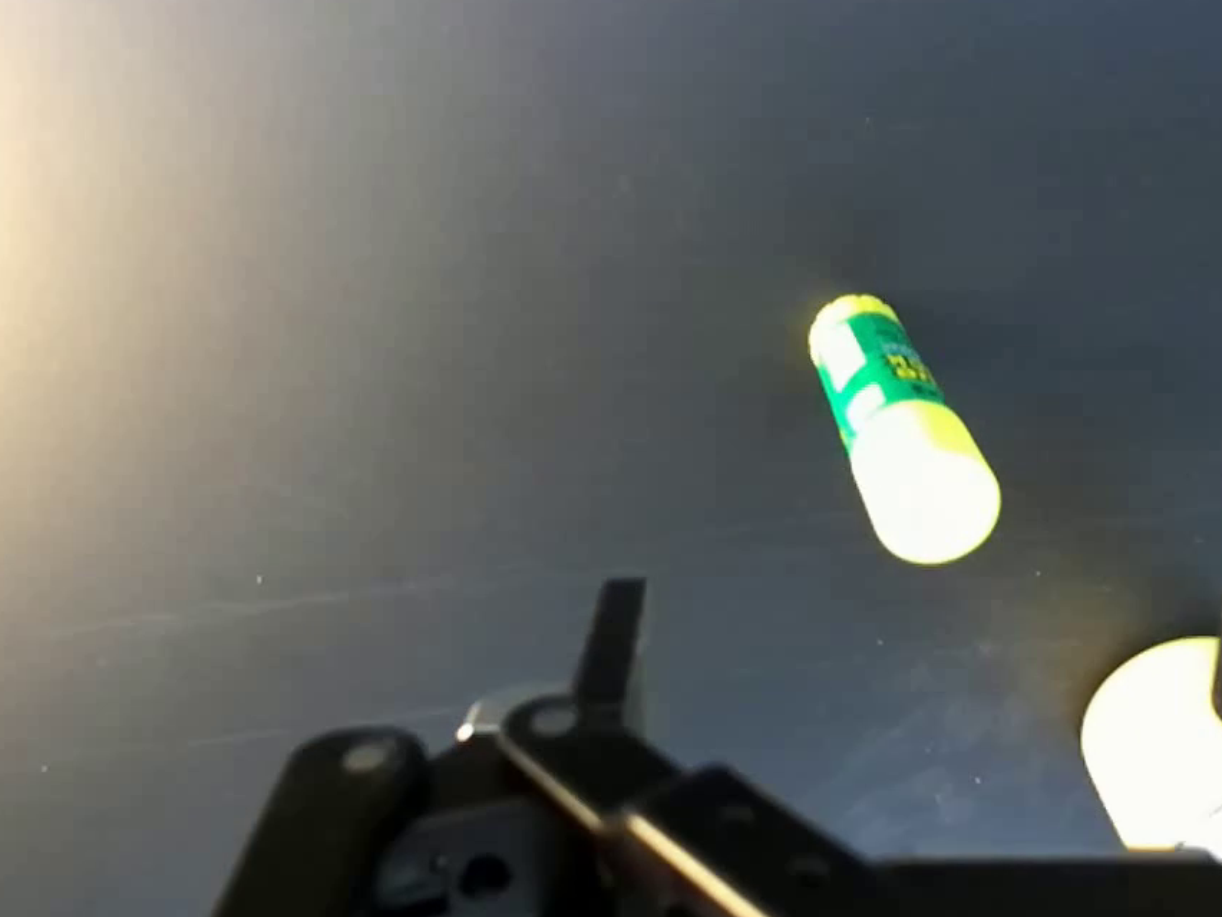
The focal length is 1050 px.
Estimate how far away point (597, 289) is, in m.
0.339
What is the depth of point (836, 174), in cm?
32.7
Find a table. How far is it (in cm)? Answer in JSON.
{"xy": [393, 297], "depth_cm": 33.5}
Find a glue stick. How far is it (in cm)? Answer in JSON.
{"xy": [900, 418], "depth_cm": 27.4}
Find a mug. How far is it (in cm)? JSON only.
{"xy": [1173, 748], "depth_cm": 38.3}
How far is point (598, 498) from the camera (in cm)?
37.6
